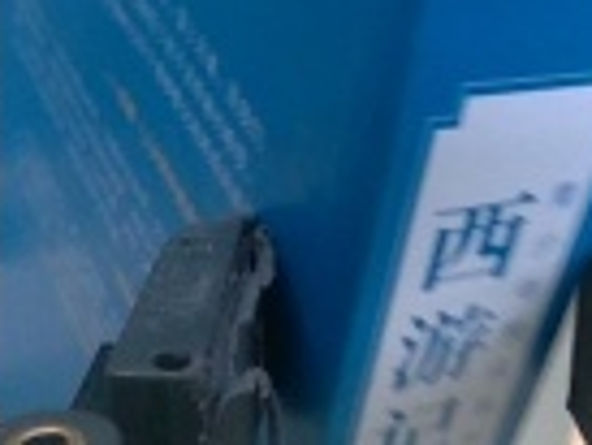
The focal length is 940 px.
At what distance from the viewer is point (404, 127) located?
0.073 metres

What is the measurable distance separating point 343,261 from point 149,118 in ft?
0.190

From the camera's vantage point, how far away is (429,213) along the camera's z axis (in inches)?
3.05

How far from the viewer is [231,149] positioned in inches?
3.88

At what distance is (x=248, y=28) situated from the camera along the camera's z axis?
9.1cm

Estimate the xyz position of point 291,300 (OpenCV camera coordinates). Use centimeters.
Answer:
(0.0, 0.8, 9.1)

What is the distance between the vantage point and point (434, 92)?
7.2 centimetres

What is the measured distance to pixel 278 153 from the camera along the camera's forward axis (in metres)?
0.089

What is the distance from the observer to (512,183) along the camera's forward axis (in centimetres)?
7.9

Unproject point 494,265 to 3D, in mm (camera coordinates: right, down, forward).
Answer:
(18, 4, 84)

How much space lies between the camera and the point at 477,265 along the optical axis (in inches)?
3.27

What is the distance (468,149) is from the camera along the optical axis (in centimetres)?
7.5

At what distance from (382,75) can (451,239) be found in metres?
0.017

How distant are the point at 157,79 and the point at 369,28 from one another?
55mm

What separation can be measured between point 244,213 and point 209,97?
0.014m

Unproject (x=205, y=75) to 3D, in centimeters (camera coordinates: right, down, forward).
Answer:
(-1.0, -1.6, 10.2)
